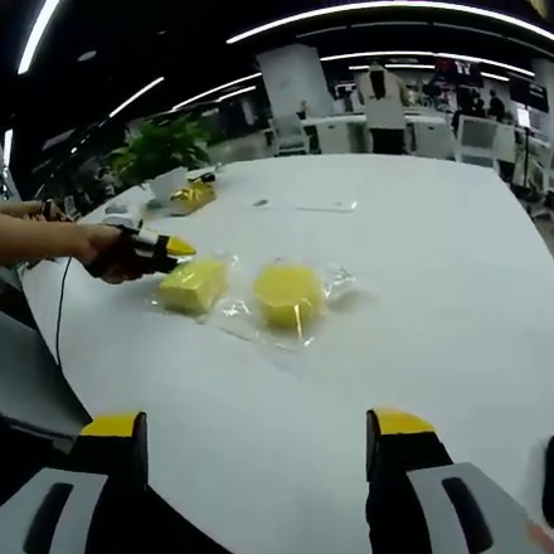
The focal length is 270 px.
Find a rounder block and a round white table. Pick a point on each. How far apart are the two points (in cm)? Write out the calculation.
Rounder block: pixel (288, 296), depth ≈ 29.8 cm
Round white table: pixel (456, 290), depth ≈ 27.4 cm
Difference in the image plane ≈ 22.3 cm
Depth difference = 29.8 - 27.4 = 2.4 cm
Straight-line distance = √(difference in the image plane² + depth difference²) = √(22.3² + 2.4²) = 22.4 cm
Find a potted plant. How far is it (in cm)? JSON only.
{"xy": [158, 144], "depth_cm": 76.1}
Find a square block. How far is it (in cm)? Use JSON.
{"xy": [194, 283], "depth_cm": 36.7}
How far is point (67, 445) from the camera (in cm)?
21.2
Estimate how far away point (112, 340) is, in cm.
38.2
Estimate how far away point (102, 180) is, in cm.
424.9
